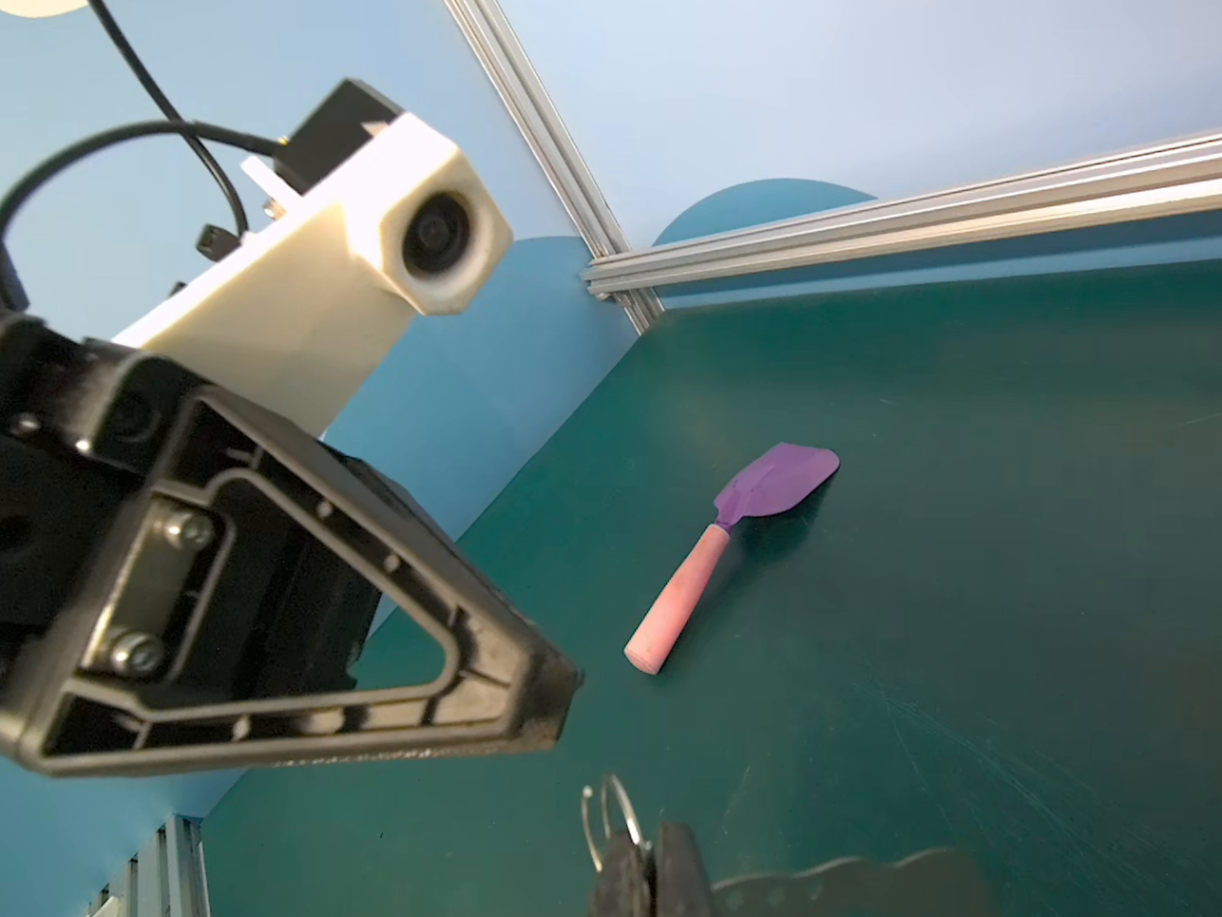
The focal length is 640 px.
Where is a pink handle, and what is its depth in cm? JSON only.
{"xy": [651, 640], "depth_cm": 40.7}
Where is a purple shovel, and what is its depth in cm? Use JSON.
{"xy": [791, 470], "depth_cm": 46.4}
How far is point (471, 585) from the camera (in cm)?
10.8
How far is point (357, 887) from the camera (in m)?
0.42
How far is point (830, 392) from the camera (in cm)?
52.6
